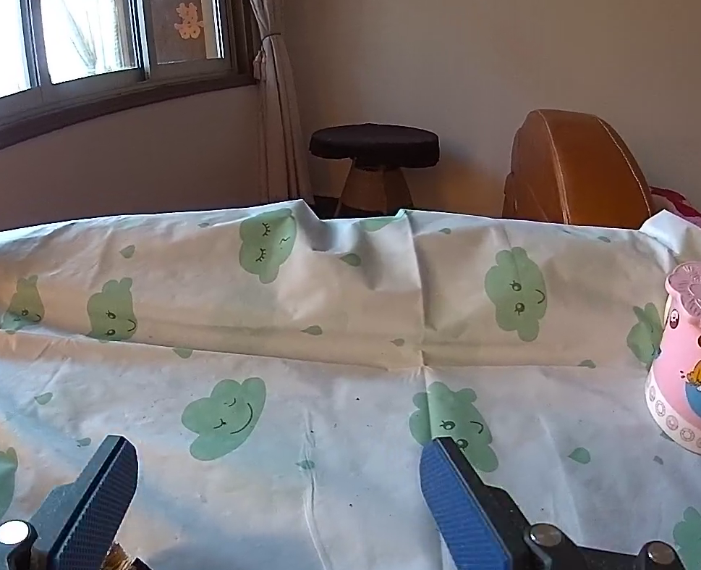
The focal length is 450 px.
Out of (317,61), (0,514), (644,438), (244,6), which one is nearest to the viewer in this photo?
(0,514)

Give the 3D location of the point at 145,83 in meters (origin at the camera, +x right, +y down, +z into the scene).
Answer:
(-0.775, -0.821, 1.497)

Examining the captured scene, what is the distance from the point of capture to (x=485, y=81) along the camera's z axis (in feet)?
6.736

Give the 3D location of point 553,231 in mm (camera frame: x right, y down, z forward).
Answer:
(157, -43, 317)

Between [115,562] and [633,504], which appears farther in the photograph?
[633,504]

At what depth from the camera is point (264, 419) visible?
9.00 inches

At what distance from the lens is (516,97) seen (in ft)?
6.682

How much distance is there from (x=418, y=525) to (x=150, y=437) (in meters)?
0.146

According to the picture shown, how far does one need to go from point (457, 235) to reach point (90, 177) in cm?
141.0

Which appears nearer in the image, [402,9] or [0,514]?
[0,514]

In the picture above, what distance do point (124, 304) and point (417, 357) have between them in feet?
0.677

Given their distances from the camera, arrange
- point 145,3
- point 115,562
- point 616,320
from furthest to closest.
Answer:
1. point 145,3
2. point 616,320
3. point 115,562

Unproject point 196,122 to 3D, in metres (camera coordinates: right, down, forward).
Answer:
(-0.642, -0.721, 1.756)

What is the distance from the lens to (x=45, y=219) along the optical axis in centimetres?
115.0

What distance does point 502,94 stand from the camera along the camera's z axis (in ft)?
6.738

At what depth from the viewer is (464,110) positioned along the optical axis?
7.087 feet

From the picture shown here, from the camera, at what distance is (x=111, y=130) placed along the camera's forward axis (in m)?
1.341

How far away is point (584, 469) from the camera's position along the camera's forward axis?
19.6cm

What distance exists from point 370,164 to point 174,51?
1029 mm

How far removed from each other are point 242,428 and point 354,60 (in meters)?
2.370

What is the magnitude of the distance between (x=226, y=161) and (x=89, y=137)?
0.808 m

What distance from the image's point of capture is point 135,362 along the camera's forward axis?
0.862 ft
